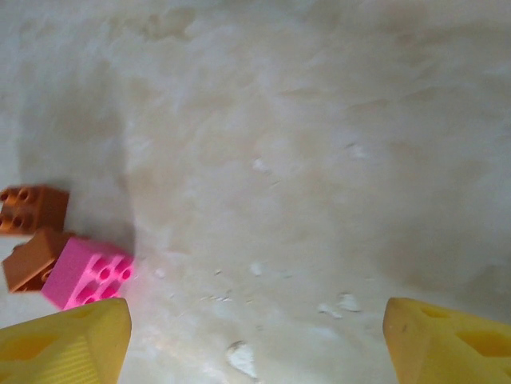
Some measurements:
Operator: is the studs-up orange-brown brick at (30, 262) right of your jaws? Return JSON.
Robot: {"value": false}
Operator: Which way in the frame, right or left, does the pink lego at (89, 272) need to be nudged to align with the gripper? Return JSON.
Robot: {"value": "right"}
